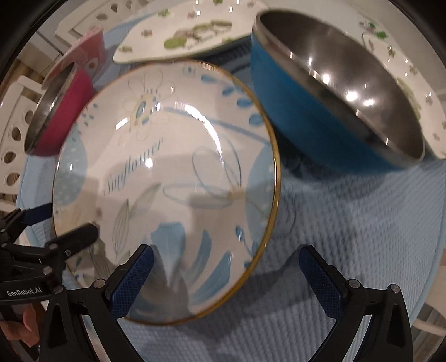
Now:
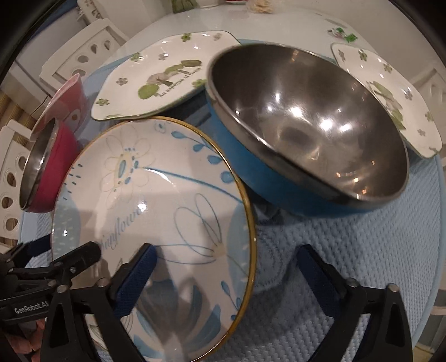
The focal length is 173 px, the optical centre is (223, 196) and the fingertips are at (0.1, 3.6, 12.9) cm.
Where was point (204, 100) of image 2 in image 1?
[232, 56]
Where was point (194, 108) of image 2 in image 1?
[221, 62]
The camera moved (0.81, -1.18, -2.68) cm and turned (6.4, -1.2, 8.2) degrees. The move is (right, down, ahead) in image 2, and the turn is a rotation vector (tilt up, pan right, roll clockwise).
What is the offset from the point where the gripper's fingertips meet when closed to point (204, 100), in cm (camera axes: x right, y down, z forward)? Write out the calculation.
In image 1: (232, 56)
Lens distortion: too large to triangulate
Depth ~ 16.6 cm
Right of the camera ~ -2.1 cm
Down from the camera ~ -10.4 cm
Offset = (right, down, depth) - fingertips = (-2.1, -10.4, 16.6) - (0.1, 3.6, 12.9) = (-2.2, -14.0, 3.7) cm
Is that point where the fingertips would close? no
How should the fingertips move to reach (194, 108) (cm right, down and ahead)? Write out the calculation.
In image 1: (221, 62)
Lens distortion: too large to triangulate
Depth ~ 16.5 cm
Right of the camera ~ -3.1 cm
Down from the camera ~ -9.5 cm
Offset = (right, down, depth) - fingertips = (-3.1, -9.5, 16.5) - (0.1, 3.6, 12.9) = (-3.2, -13.1, 3.6) cm
Is that point where the fingertips would close? no
